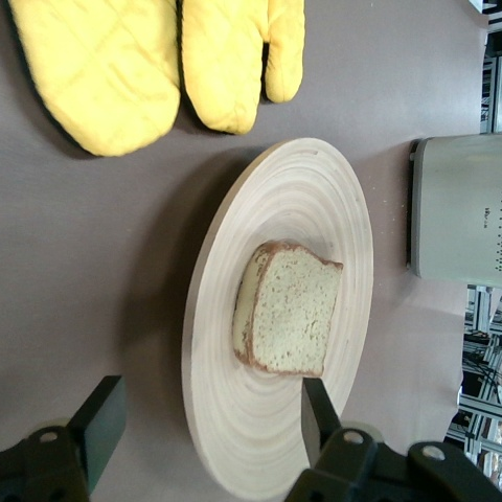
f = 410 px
Operator: Up or down, going by the wrist camera, to point the end effector at the plate at pixel (298, 194)?
Robot: Up.
Operator: Guess how far the plate at pixel (298, 194) is from the lens. Use mm.
Robot: ~353 mm.
Operator: Is the plate at pixel (298, 194) left or right of the gripper, and by how much (mm)?
Robot: 63 mm to the right.
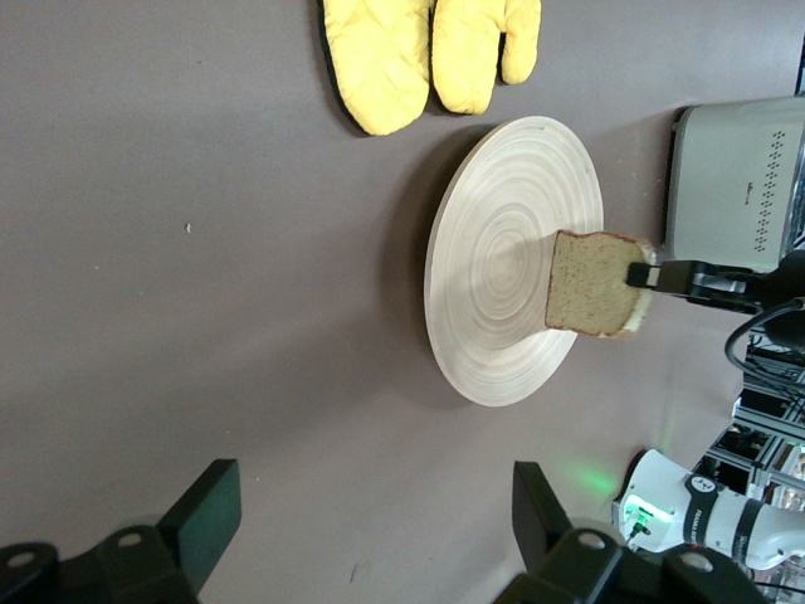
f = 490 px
Operator: Up or down, going by the wrist camera, to point the end effector at the plate at pixel (526, 183)?
Robot: Up.
Operator: Guess how far the plate at pixel (526, 183) is from the lens. Use mm.
Robot: ~508 mm.
Operator: Is the plate at pixel (526, 183) left or right of the gripper, and by how much (mm)?
Robot: 135 mm to the right.
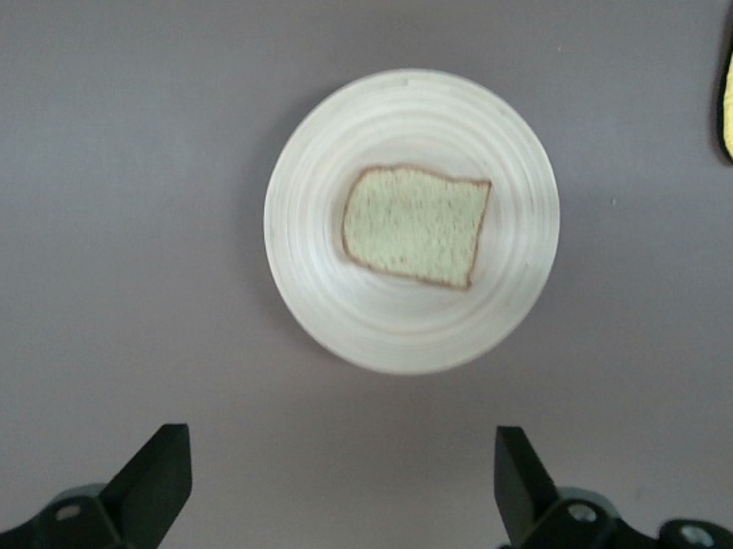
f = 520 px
Operator: Up or down, going by the wrist camera, to point the end effector at the plate at pixel (431, 120)?
Robot: Up.
Operator: Guess how far the plate at pixel (431, 120) is from the lens. Use mm.
Robot: ~512 mm.
Operator: Is the plate at pixel (431, 120) left or right of the gripper, and by how much (mm)?
Robot: 66 mm to the right.
